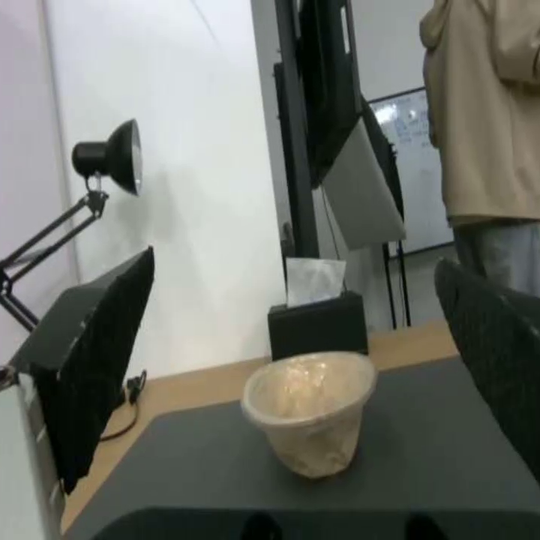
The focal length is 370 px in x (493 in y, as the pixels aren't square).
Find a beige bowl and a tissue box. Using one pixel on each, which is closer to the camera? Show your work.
Beige bowl: pixel (307, 400), depth ≈ 47.9 cm
Tissue box: pixel (331, 325), depth ≈ 74.3 cm
Depths: 47.9 < 74.3
Closer: beige bowl
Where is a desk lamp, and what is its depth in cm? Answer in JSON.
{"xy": [114, 158], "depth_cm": 75.6}
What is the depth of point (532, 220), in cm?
119.3
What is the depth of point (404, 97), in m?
2.78
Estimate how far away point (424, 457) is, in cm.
38.7
